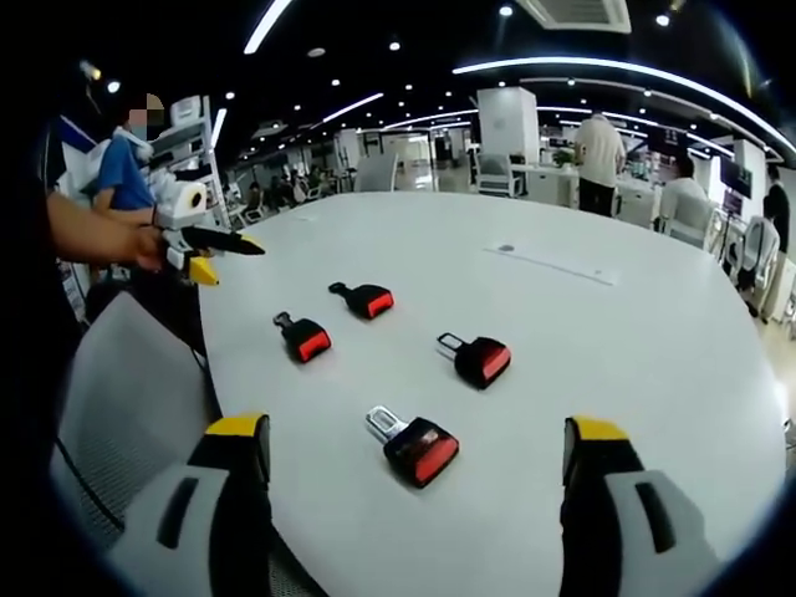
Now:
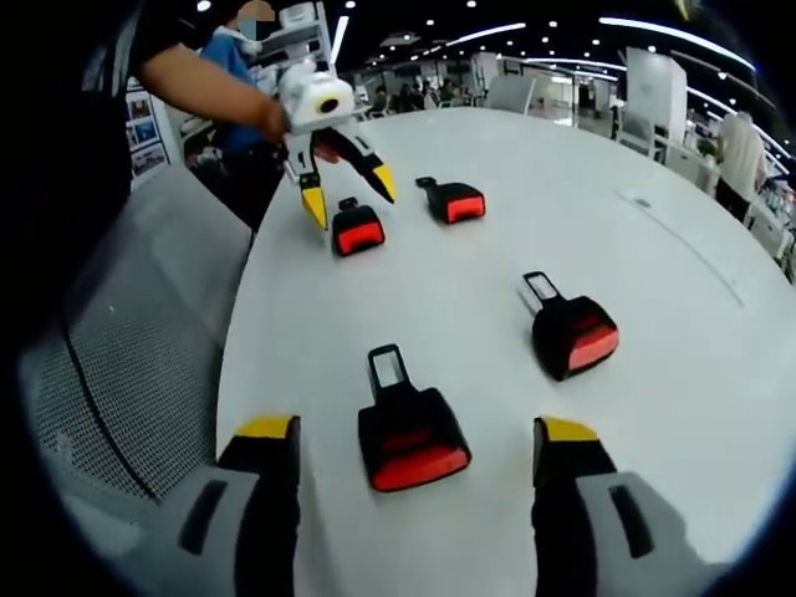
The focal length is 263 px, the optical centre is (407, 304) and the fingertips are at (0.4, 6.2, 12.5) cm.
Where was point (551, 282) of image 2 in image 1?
[456, 337]
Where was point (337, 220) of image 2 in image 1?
[287, 335]
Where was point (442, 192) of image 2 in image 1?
[357, 296]
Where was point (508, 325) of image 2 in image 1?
[438, 371]
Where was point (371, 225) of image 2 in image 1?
[319, 335]
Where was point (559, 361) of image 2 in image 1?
[479, 377]
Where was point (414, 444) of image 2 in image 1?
[426, 443]
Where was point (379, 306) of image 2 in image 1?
[351, 389]
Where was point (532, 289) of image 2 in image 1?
[446, 345]
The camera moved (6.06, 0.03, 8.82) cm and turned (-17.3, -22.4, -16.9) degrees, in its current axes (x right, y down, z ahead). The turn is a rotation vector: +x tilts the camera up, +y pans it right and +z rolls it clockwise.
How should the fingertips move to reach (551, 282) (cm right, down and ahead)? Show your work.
In image 1: (456, 337)
Lens distortion: too large to triangulate
Depth ~ 18.2 cm
Right of the camera ~ 11.2 cm
Down from the camera ~ -1.7 cm
From the fingertips = (right, down, depth) - fingertips = (11.2, -1.7, 18.2) - (0.4, 6.2, 12.5) = (10.8, -7.9, 5.7) cm
If I closed now, would that point be between the fingertips? no
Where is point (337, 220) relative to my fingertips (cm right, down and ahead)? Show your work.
In image 1: (287, 335)
Lens distortion: too large to triangulate
Depth ~ 26.3 cm
Right of the camera ~ -7.5 cm
Down from the camera ~ -8.9 cm
From the fingertips = (right, down, depth) - fingertips = (-7.5, -8.9, 26.3) - (0.4, 6.2, 12.5) = (-7.9, -15.1, 13.8) cm
If I closed now, would that point be between the fingertips? no
